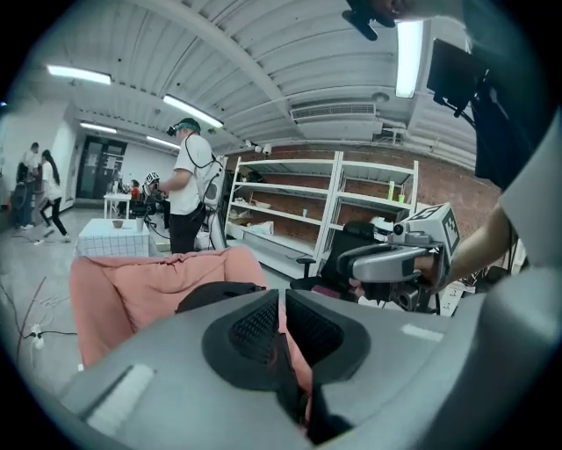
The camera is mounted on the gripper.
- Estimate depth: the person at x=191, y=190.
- 85.0 centimetres
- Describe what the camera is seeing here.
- A fisheye view over a grey gripper with dark finger pads shows a workshop-like room with an armchair, metal shelving and several people.
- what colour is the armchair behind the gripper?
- The armchair is pink.
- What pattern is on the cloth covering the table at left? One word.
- Checkered
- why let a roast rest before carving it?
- Resting lets the juices settle back into the meat so less runs out when it's cut.
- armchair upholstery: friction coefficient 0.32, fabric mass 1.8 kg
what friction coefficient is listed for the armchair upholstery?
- The listed friction coefficient is 0.32.
